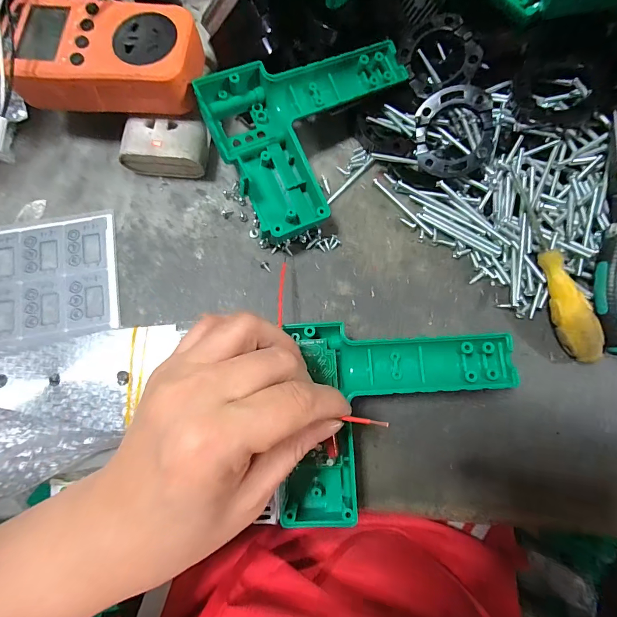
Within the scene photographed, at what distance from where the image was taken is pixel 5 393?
0.217 metres

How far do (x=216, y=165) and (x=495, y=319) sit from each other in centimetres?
24.2

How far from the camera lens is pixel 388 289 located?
0.827 ft

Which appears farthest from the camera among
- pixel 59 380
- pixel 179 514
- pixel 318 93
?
pixel 318 93

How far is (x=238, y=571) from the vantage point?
223 millimetres

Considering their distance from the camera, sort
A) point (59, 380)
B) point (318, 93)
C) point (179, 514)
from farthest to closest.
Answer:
point (318, 93) → point (59, 380) → point (179, 514)

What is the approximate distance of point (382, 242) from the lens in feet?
0.852

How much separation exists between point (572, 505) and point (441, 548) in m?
0.169

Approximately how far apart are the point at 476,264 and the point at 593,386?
11.3cm

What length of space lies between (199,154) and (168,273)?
0.090 m

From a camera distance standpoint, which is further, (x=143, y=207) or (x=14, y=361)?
(x=143, y=207)

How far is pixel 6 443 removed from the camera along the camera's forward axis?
0.213 meters

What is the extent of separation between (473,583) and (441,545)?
0.124ft

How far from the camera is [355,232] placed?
26.2cm

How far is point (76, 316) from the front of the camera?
244mm

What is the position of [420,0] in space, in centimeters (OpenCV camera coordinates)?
(8.4, -23.4, 26.3)

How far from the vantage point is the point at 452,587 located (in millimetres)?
315

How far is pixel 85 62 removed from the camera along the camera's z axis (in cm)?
21.8

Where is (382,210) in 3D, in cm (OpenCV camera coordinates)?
(5.7, -7.6, 26.7)

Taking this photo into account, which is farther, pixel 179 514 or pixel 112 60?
pixel 112 60

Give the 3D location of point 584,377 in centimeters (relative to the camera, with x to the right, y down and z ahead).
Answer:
(19.0, 4.7, 24.1)

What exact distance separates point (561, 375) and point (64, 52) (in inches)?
15.60

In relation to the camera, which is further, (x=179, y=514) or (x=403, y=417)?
(x=403, y=417)
